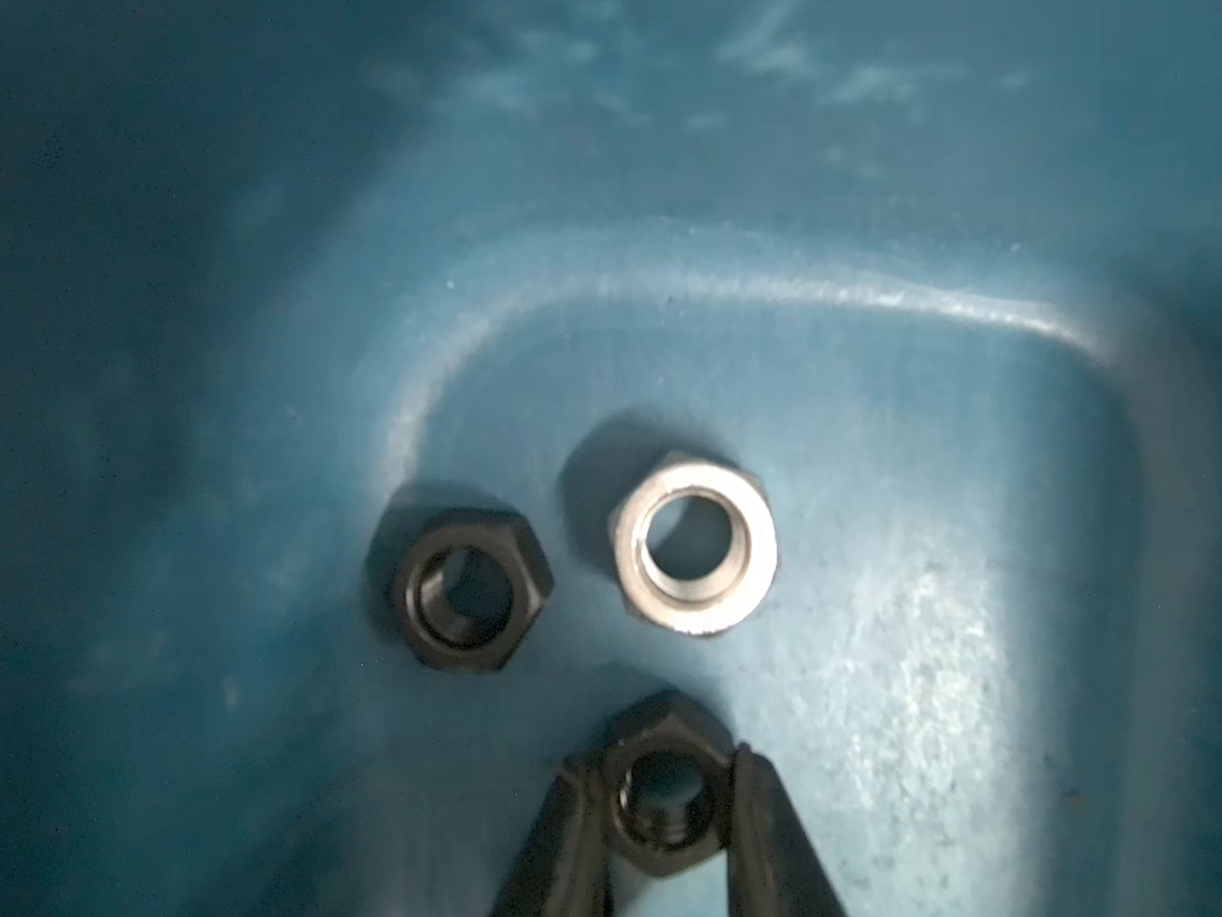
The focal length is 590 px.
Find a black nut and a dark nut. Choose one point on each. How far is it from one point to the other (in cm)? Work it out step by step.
Black nut: at (476, 543), depth: about 8.4 cm
Dark nut: at (669, 740), depth: about 8.8 cm
Offset across the image: about 3.9 cm
Depth offset = 8.8 - 8.4 = 0.4 cm
Straight-line distance = sqrt(offset across the image^2 + depth offset^2) = sqrt(3.9^2 + 0.4^2) = 3.9 cm
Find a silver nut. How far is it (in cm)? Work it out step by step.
Pixel: (704, 605)
Edge pixels: (610, 520), (775, 571)
Span in the image = sqrt((775 - 610)^2 + (571 - 520)^2) = 173 px
Physical span: about 2.5 cm
Distance = focal length * physical span / span in the image = 590 * 2.5 / 173 = 8.5 cm
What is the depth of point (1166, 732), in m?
0.10
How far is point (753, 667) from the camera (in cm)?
9.8
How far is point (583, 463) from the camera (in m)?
0.09
